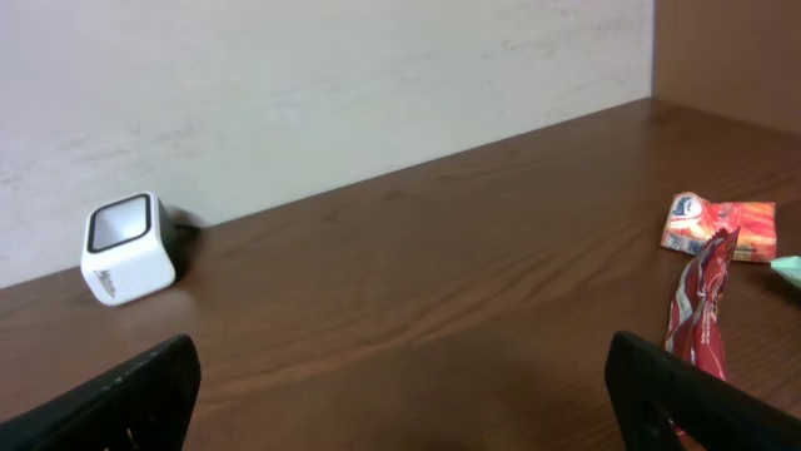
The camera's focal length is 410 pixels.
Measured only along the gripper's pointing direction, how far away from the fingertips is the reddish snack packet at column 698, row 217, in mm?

223mm in the pointing direction.

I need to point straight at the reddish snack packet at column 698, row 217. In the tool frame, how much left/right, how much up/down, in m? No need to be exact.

Shift 0.24m to the right and 0.06m down.

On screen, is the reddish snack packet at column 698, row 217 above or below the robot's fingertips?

The reddish snack packet at column 698, row 217 appears above the robot's fingertips in the picture.

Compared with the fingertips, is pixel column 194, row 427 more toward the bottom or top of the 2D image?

Pixel column 194, row 427 is closer to the bottom edge than the fingertips.

